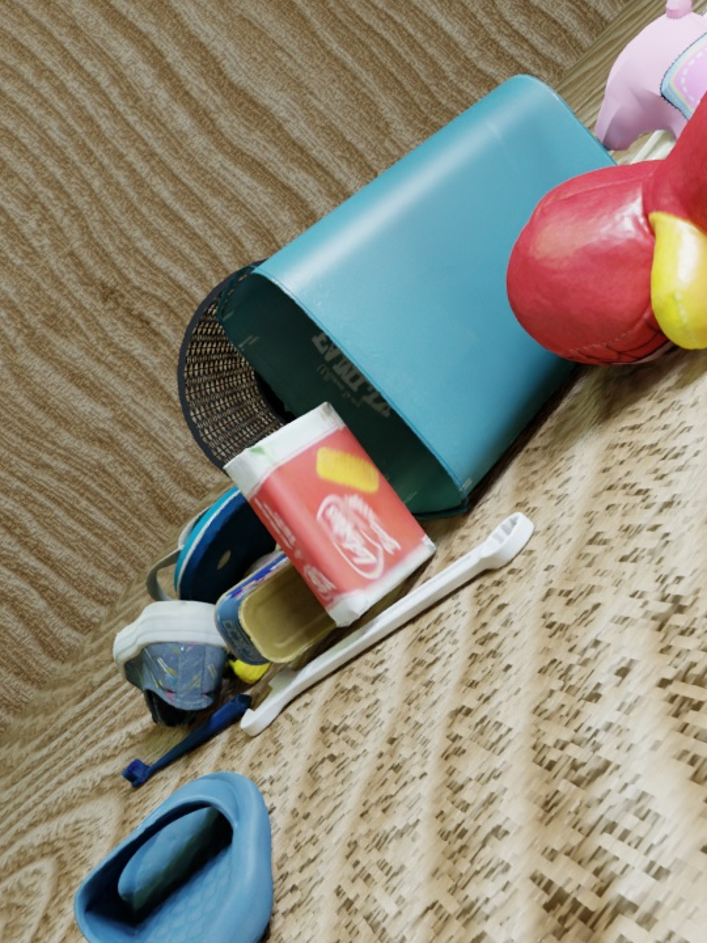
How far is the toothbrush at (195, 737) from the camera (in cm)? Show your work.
Edge pixels: (126, 780), (251, 696)
True size across the view ≈ 11.0 cm
Size in the image = sqrt((251 - 126)^2 + (780 - 696)^2) = 151 px
Focal length ≈ 1200 px
Depth = focal length * true size / size in the image = 1200 * 11.0 / 151 = 87.4 cm
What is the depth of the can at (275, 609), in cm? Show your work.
Edge pixels: (229, 651), (310, 589)
True size across the view ≈ 6.4 cm
Size in the image = sqrt((310 - 229)^2 + (651 - 589)^2) = 102 px
Depth = focal length * true size / size in the image = 1200 * 6.4 / 102 = 75.3 cm
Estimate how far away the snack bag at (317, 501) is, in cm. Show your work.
Edge pixels: (273, 432), (389, 593)
True size across the view ≈ 11.4 cm
Size in the image = sqrt((389 - 273)^2 + (593 - 432)^2) = 198 px
Depth = focal length * true size / size in the image = 1200 * 11.4 / 198 = 69.1 cm
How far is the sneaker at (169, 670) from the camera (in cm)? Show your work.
Edge pixels: (169, 599), (169, 726)
True size across the view ≈ 9.7 cm
Size in the image = 726 - 599 = 127 px
Depth = focal length * true size / size in the image = 1200 * 9.7 / 127 = 91.7 cm
